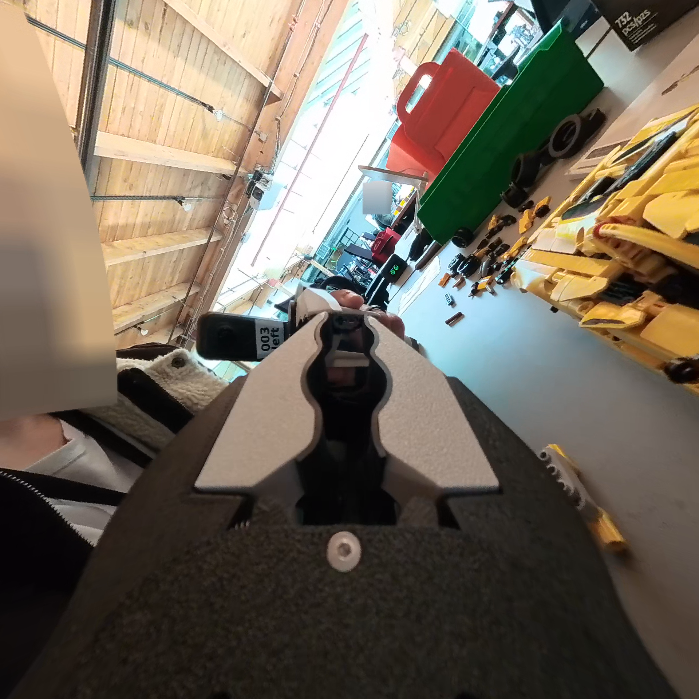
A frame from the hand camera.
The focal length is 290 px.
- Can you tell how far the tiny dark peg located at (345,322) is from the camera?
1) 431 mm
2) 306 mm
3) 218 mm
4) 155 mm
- 4
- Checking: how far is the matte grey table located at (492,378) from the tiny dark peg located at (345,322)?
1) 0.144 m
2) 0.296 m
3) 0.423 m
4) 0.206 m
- 1
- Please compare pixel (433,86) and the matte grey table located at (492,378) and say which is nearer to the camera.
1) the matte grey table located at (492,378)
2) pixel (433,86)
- 1
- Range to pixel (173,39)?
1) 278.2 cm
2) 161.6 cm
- 1
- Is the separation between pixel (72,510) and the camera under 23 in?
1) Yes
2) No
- 1
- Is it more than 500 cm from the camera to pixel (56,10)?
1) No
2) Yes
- 1
